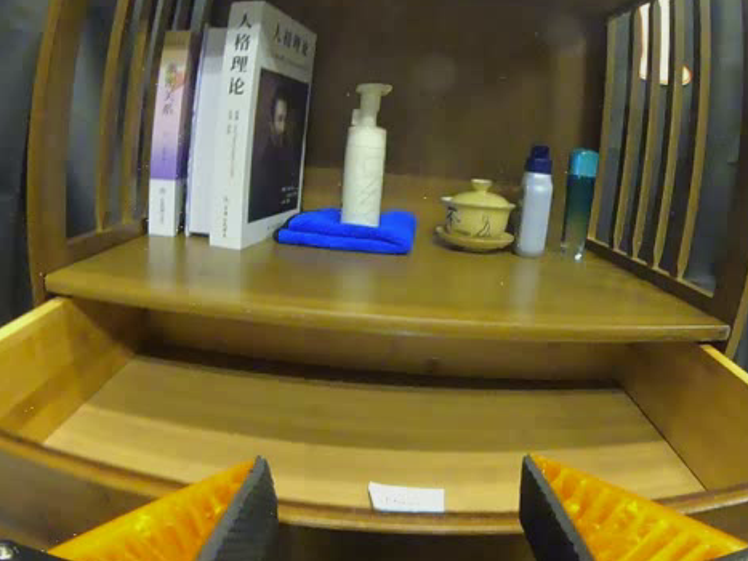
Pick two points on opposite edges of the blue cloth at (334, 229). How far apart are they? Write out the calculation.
Physical span: about 13.4 cm
Edge pixels: (284, 227), (415, 233)
Span in the image = sqrt((415 - 284)^2 + (233 - 227)^2) = 131 px
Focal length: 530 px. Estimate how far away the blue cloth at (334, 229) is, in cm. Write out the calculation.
Distance from the camera = focal length * physical span / span in the image = 530 * 13.4 / 131 = 54.2 cm
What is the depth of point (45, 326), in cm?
30.0
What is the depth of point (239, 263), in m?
0.43
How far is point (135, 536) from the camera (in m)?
0.09
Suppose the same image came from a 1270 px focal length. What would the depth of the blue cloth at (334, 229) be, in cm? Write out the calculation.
Distance from the camera = focal length * physical span / span in the image = 1270 * 13.4 / 131 = 129.9 cm
